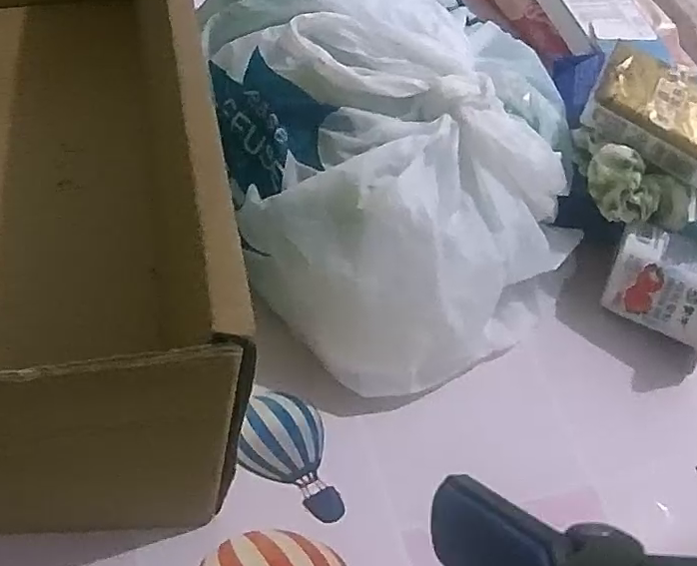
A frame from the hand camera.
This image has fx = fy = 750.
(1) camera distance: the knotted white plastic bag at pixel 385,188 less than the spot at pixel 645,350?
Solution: Yes.
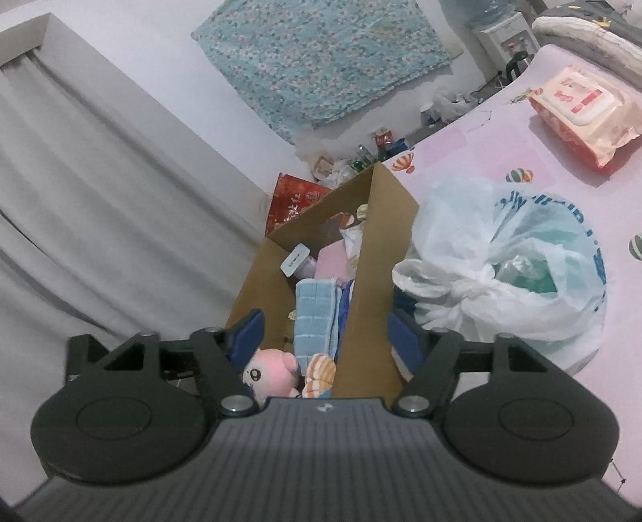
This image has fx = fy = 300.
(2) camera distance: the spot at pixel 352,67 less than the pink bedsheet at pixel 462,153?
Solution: No.
